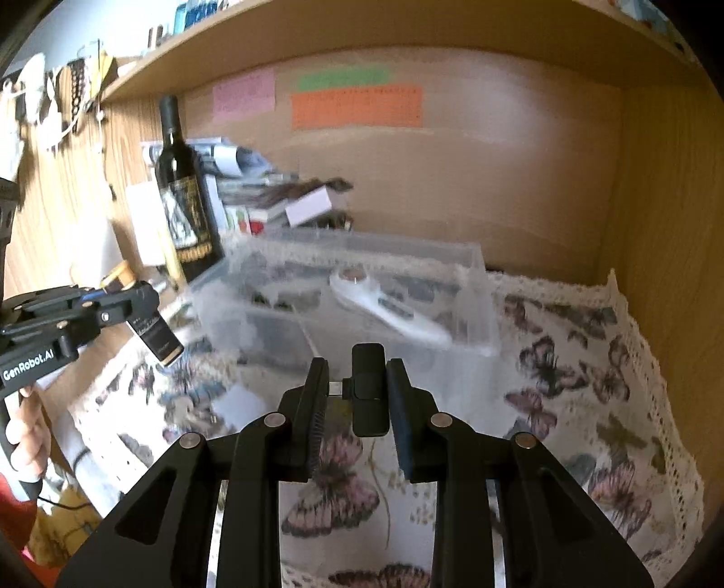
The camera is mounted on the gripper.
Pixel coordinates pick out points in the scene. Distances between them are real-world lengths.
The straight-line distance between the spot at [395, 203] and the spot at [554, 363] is 312 mm.
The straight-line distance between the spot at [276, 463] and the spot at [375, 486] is 122 mm.
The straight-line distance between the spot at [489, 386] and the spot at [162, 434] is 281 mm.
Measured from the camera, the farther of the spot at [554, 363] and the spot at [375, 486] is the spot at [554, 363].
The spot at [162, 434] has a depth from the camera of 172 mm.
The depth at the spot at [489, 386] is 211 mm.
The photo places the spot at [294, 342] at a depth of 205 mm.
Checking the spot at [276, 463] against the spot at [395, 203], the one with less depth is the spot at [276, 463].
